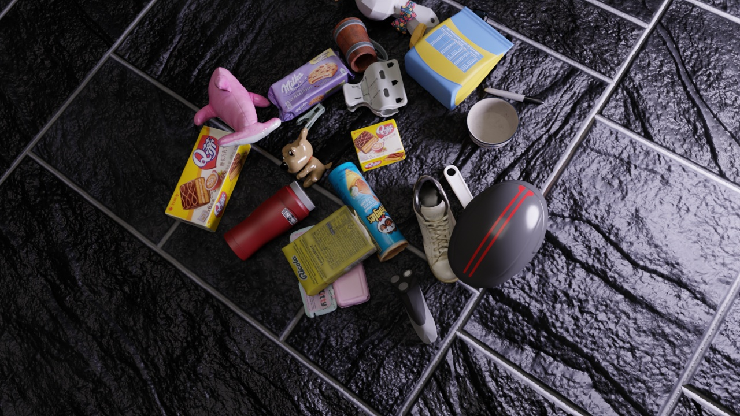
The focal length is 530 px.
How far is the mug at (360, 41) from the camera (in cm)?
128.5
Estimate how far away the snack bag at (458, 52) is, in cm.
123.0
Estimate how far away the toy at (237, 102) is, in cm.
123.4
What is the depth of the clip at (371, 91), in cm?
126.7
